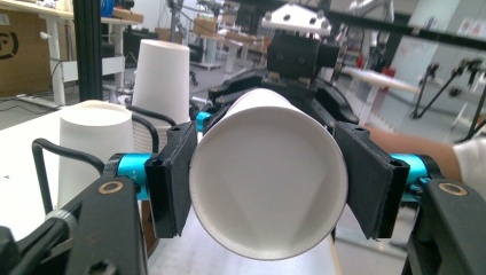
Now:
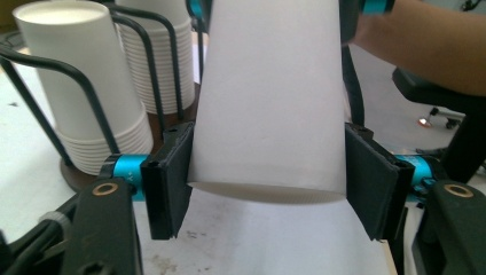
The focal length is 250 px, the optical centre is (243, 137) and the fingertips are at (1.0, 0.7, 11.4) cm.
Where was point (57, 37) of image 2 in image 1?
[87, 133]
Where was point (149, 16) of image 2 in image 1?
[160, 117]
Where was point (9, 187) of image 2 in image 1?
out of view
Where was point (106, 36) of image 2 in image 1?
[125, 134]
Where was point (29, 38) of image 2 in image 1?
[63, 132]
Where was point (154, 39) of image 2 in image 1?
[160, 133]
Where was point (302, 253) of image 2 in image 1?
out of view
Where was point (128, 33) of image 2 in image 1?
[139, 128]
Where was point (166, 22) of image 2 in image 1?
[173, 122]
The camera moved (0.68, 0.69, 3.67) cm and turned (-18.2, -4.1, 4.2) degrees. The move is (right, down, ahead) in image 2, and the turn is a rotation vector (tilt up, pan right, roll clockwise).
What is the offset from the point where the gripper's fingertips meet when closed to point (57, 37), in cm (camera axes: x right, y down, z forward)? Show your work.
Match in image 1: (87, 133)
Lens distortion: small
With the camera's turn undone = (87, 133) rotated by (18.2, 4.1, -4.2) degrees = (101, 64)
Parallax in x = 101 - 57 = 44 px
Pixels from centre = 101 - 243 = -142 px
Depth = (focal length · move right - pixels from centre · move ahead) / parallax = (250 · 0.68 - (-142) · 3.67) / 44 = (170 - (-521.14)) / 44 = 691.14 / 44 = 15.7 cm
Right of the camera ≈ -11.8 cm
Down from the camera ≈ -6.4 cm
Offset = (right, down, depth) - fingertips = (-11.8, -6.4, 15.7) - (1.0, 0.7, 11.4) = (-12.8, -7.1, 4.3) cm
Would the fingertips close on that exact spot? no
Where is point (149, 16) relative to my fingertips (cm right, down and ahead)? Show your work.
Match in image 1: (160, 117)
Lens distortion: small
With the camera's turn undone = (160, 117) rotated by (18.2, 4.1, -4.2) degrees = (170, 40)
Parallax in y = 40 - 16 = 24 px
Pixels from centre = 40 - 137 = -97 px
Depth = (focal length · move down - pixels from centre · move ahead) / parallax = (250 · 0.69 - (-97) · 3.67) / 24 = (172.5 - (-355.99)) / 24 = 528.49 / 24 = 22.0 cm
Right of the camera ≈ -8.3 cm
Down from the camera ≈ -10.8 cm
Offset = (right, down, depth) - fingertips = (-8.3, -10.8, 22.0) - (1.0, 0.7, 11.4) = (-9.3, -11.5, 10.6) cm
Would the fingertips close on that exact spot? no
